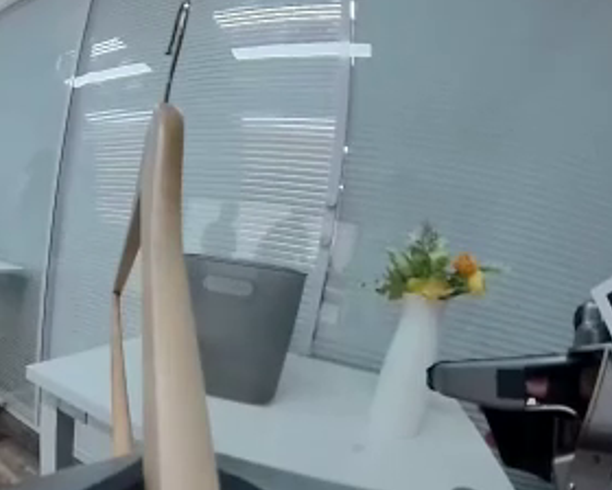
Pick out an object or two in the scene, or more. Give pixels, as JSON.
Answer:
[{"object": "hanger", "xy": [175, 397]}]

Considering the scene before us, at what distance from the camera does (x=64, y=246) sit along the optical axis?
1.108 meters

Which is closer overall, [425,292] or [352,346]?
[425,292]

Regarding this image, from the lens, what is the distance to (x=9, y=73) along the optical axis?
125.1cm

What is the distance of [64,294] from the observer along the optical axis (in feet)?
3.586

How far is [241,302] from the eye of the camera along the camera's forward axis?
0.523 metres

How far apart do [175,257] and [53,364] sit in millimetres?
566

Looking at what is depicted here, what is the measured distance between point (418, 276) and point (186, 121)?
0.904 meters

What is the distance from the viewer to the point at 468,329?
0.937 m

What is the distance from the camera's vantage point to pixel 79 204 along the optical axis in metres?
1.114

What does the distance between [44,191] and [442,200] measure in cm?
149.8

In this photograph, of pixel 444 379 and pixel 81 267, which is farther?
pixel 81 267

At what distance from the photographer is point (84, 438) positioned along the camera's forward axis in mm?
1033

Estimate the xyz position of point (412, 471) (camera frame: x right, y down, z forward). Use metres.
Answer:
(0.174, 0.309, 0.435)

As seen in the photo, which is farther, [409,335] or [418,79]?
[418,79]

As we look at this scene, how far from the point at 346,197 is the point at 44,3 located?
1912 millimetres

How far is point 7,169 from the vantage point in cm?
118.8

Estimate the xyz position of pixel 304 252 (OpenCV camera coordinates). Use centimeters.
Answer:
(-0.2, 2.2, 99.8)
